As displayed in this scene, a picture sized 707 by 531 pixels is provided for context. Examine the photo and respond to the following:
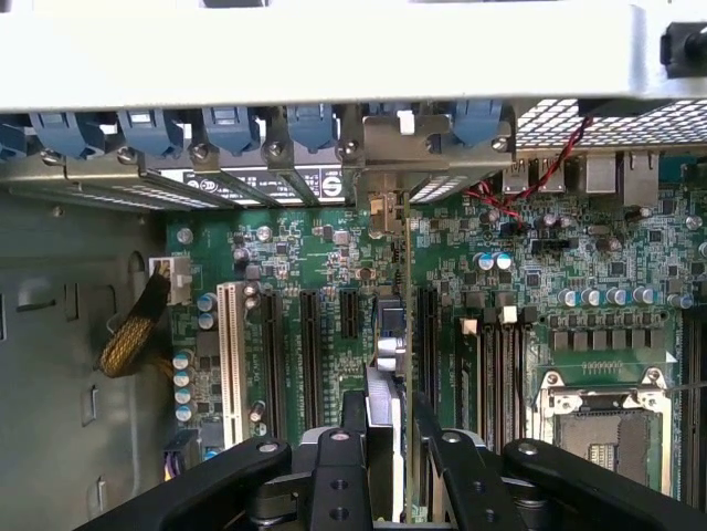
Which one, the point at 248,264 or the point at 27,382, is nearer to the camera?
the point at 27,382

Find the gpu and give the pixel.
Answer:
(409, 298)

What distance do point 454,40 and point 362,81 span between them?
18mm

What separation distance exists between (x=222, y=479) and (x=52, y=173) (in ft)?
0.306

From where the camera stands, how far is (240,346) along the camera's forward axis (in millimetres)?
224

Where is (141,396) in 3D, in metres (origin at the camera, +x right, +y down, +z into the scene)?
(-0.103, 0.062, 0.212)

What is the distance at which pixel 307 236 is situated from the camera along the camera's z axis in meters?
0.229

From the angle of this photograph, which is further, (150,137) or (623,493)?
(150,137)

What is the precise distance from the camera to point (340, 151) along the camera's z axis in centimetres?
11.8

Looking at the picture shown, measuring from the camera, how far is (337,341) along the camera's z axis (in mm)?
232

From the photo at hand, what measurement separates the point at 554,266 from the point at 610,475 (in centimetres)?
15.7

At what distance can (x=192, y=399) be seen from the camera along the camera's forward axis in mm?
231

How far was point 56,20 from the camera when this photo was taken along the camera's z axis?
0.074 meters

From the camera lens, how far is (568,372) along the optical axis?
0.233 meters

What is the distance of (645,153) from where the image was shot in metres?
0.197

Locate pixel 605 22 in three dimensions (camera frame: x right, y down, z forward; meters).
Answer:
(0.045, -0.044, 0.076)

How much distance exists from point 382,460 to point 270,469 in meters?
0.039

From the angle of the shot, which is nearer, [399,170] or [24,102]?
[24,102]
